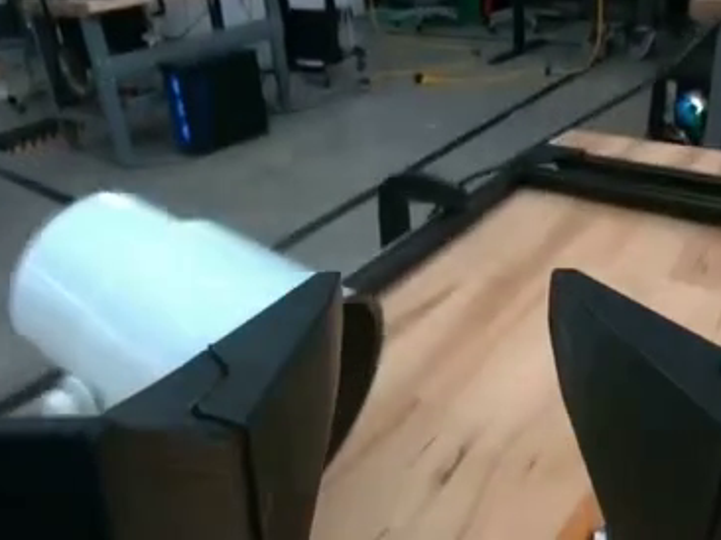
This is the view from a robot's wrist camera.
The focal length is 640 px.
The left/right displacement of the white cylinder near (152, 300) relative to the tool tip is 4 inches left.
The forward distance from the fingertips along the approach axis to the white cylinder near (152, 300) is 6 inches.
